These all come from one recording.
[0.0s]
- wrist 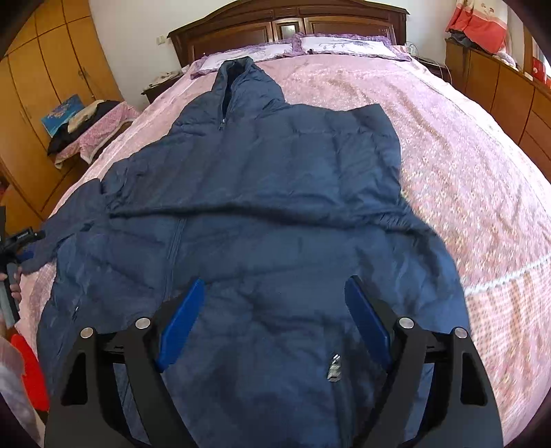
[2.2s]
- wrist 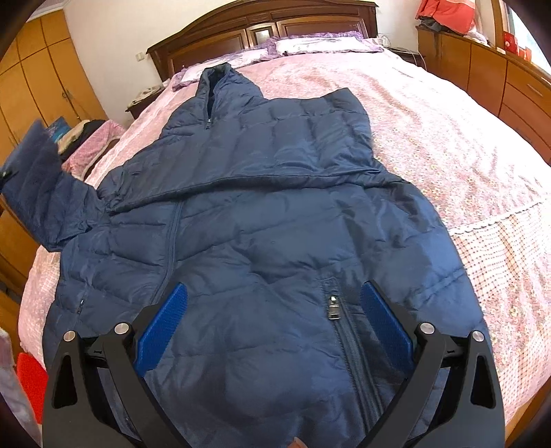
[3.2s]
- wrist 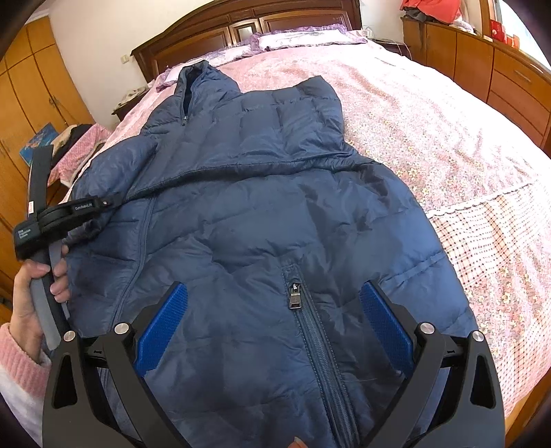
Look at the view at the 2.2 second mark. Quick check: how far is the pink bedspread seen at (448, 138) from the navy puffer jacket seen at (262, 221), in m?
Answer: 0.394m
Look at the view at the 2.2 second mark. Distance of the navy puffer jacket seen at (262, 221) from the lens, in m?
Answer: 0.215m
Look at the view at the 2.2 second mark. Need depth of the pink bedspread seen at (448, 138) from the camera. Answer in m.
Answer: 0.285m
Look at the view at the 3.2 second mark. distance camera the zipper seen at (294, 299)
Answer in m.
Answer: 0.154m
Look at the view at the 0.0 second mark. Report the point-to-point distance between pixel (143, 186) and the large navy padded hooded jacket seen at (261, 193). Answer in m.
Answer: 0.229m
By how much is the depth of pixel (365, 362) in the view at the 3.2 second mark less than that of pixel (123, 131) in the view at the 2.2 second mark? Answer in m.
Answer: 1.282m
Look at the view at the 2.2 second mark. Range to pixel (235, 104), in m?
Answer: 0.410m
